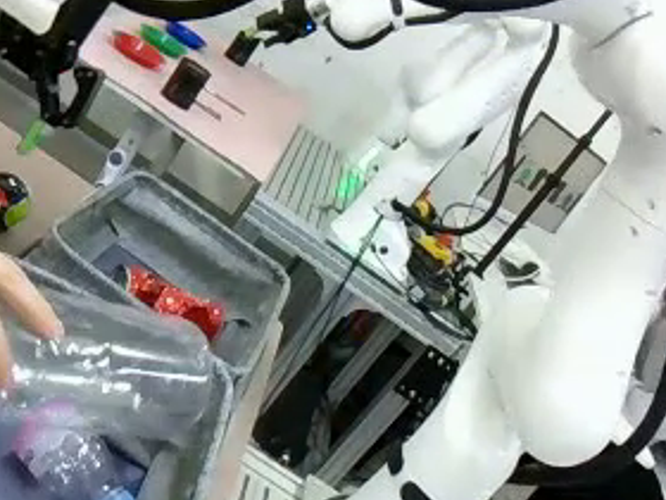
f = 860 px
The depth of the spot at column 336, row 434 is 2490mm.
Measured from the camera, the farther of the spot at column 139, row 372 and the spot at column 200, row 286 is the spot at column 200, row 286.
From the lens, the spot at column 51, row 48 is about 695mm away.
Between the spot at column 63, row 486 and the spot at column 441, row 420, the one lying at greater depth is the spot at column 441, row 420.
